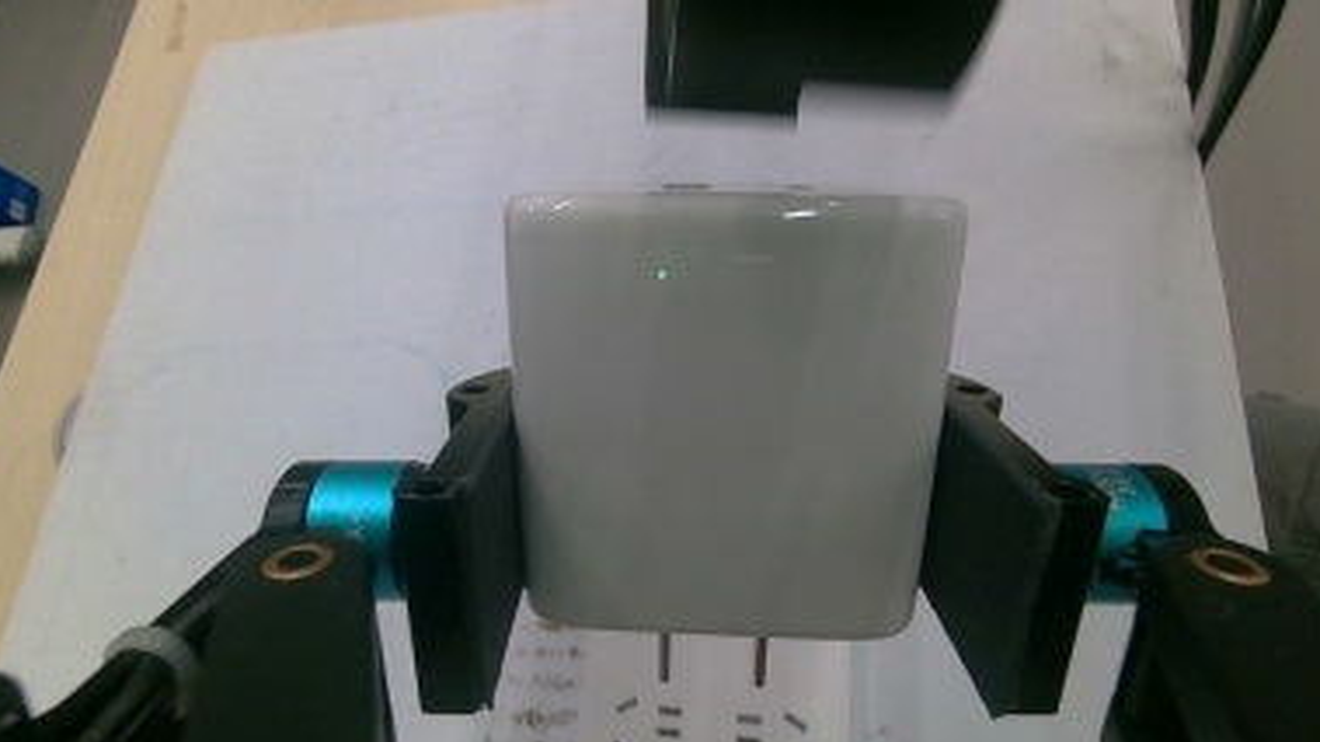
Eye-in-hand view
Operator: For a two-finger grasp, how wide is the white charger located at 733,318? Measure in inches.
Robot: 2.0 inches
Operator: Estimate the camera's range to the white charger located at 733,318. Measure in inches.
Robot: 3.4 inches
